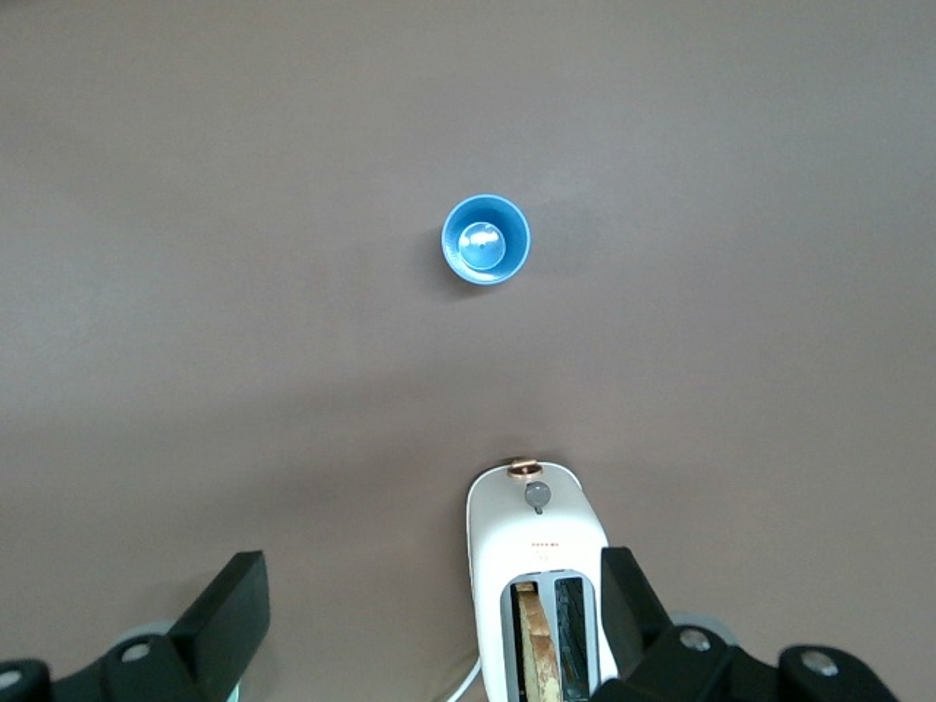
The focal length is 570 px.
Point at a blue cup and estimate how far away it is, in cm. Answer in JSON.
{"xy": [486, 233], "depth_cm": 58.5}
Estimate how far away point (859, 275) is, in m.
0.635
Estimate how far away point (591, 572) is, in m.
0.499
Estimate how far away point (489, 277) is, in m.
0.557
